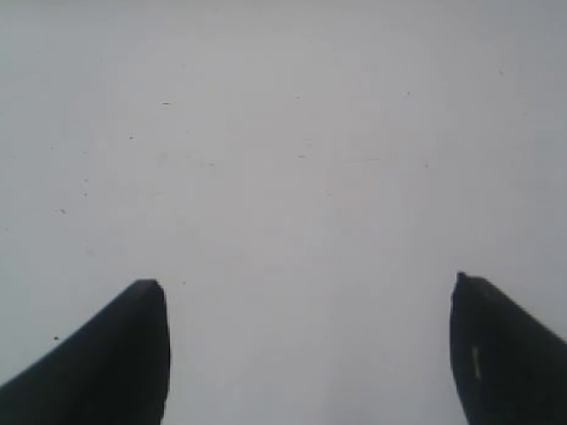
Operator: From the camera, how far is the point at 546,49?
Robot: Somewhere near 410 mm.
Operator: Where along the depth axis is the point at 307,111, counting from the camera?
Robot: Its depth is about 373 mm.
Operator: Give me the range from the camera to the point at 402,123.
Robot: About 364 mm.
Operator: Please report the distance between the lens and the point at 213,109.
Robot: It's roughly 375 mm from the lens.
